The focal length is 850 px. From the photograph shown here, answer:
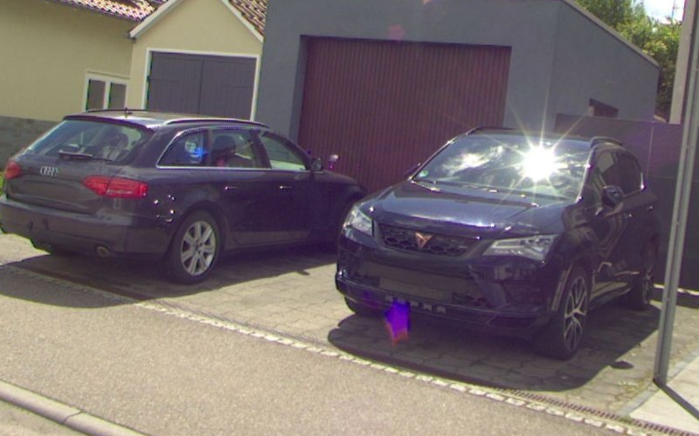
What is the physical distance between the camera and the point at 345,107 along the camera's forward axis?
1215cm

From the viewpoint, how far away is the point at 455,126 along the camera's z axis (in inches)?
443

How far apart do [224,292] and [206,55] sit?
7237 millimetres

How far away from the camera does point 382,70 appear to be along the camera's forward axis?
11.8 meters

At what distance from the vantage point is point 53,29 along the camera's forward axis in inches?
713

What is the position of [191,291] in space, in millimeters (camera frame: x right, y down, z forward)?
(-1331, 601, 7356)

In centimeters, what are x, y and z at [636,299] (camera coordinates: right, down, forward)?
(280, 76, 826)

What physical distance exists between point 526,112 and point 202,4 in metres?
6.07

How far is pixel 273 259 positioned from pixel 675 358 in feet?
15.1

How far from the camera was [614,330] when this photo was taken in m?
7.31

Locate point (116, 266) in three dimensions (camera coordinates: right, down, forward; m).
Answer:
(-2.18, 0.43, 8.14)

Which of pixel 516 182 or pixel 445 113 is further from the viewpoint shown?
pixel 445 113

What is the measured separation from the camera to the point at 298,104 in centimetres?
1236

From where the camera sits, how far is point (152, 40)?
14.4 metres

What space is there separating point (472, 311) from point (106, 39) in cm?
1570

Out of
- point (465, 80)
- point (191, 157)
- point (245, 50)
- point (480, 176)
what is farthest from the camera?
point (245, 50)

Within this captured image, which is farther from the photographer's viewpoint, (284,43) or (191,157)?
(284,43)

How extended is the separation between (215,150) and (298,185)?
4.27ft

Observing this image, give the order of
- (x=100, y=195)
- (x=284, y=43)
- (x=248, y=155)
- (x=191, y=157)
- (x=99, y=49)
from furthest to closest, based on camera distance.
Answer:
1. (x=99, y=49)
2. (x=284, y=43)
3. (x=248, y=155)
4. (x=191, y=157)
5. (x=100, y=195)

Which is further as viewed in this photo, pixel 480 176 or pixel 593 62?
pixel 593 62

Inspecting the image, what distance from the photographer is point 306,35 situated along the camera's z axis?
1213 cm

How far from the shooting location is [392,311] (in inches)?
250

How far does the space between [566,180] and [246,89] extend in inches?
271
